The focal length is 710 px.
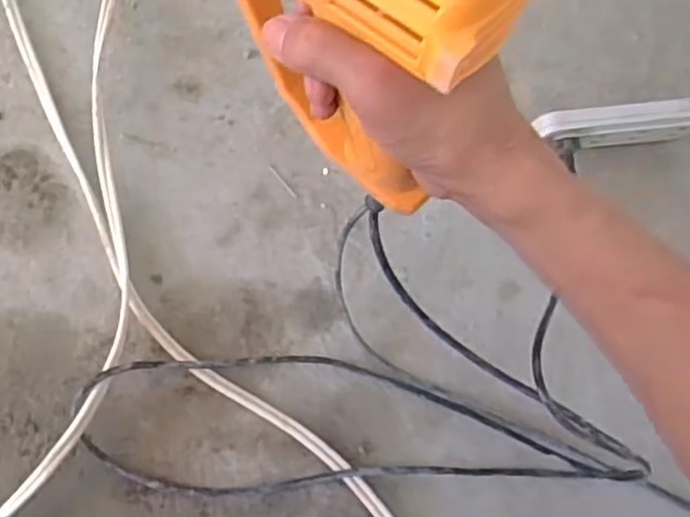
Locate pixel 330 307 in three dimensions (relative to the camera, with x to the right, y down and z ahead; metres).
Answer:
(-0.019, 0.042, 0.647)

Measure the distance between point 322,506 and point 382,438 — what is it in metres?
0.076

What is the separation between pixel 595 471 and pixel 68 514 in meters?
0.437

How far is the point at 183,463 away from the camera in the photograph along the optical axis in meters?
0.596

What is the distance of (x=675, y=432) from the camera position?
13.78 inches

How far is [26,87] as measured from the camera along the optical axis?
0.629 meters

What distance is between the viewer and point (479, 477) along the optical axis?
65.6cm

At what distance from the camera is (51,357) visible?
585 millimetres

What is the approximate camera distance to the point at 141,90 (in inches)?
25.85

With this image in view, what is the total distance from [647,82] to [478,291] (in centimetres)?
28.7

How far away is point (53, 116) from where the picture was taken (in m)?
0.625

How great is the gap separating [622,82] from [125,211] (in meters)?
0.513

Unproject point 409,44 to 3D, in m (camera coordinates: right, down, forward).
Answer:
(0.020, -0.075, 0.251)

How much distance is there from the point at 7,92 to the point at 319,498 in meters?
0.464

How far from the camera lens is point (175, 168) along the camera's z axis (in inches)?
25.49

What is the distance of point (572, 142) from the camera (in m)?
0.690

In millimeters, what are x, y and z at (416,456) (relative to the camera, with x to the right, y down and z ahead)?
(54, 168, 644)
